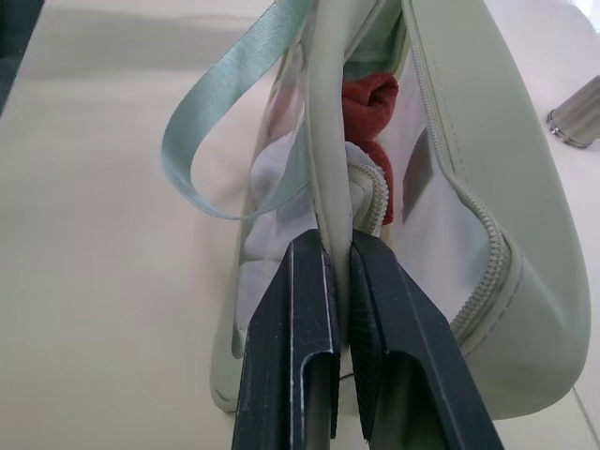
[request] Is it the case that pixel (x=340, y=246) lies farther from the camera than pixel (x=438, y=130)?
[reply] No
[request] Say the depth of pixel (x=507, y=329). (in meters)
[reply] 0.073 meters
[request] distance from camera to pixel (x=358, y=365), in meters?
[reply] 0.067 meters
